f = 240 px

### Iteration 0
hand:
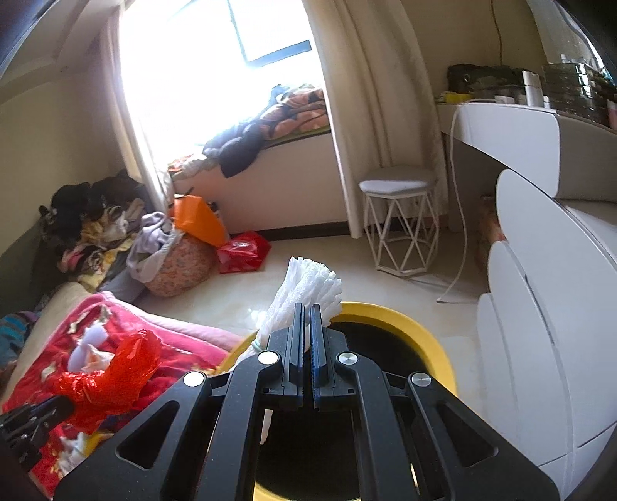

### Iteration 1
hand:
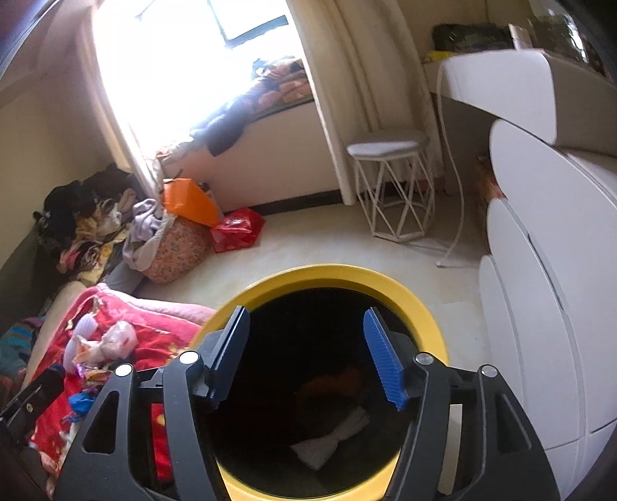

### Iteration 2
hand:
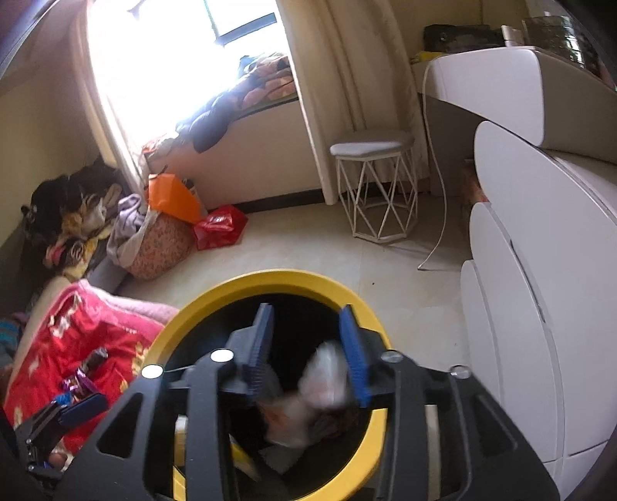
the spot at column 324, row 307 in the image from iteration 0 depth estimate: 12.6 cm
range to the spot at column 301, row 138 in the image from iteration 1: 120.6 cm
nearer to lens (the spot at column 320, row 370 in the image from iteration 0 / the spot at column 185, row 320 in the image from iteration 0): the spot at column 320, row 370 in the image from iteration 0
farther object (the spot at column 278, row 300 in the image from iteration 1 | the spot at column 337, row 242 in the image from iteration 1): the spot at column 337, row 242 in the image from iteration 1
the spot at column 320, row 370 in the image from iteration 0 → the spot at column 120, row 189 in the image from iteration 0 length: 208.5 cm
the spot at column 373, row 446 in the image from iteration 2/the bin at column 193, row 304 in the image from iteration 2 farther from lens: the bin at column 193, row 304 in the image from iteration 2
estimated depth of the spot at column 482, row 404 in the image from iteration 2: 4.7 cm
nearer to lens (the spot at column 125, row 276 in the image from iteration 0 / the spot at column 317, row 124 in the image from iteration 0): the spot at column 317, row 124 in the image from iteration 0
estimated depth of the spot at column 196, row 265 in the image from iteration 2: 133.3 cm
